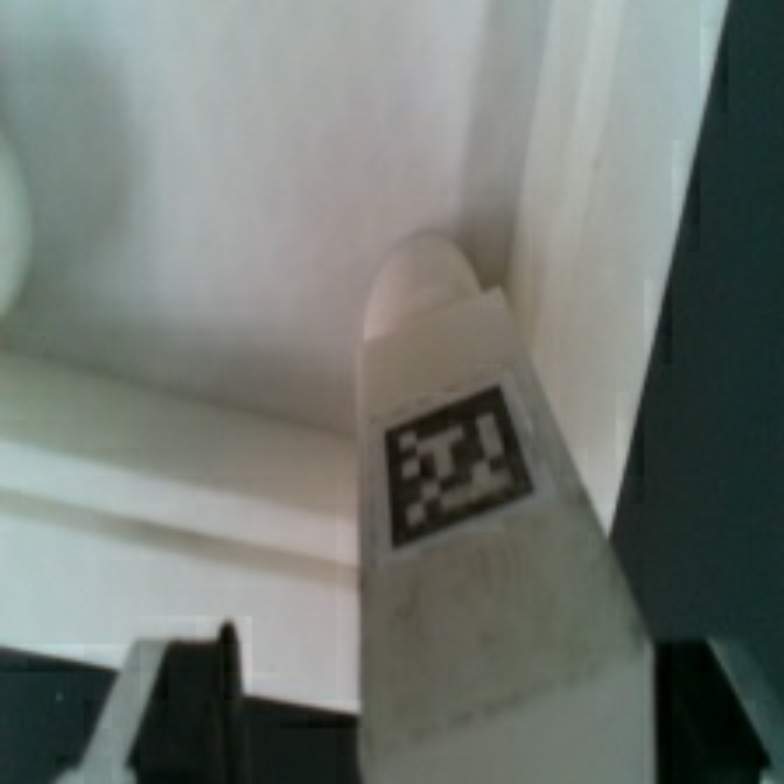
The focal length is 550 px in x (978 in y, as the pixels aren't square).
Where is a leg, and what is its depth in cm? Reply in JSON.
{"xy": [456, 491], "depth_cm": 8.2}
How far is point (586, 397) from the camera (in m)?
0.125
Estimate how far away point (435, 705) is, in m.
0.062
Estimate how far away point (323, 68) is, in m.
0.133
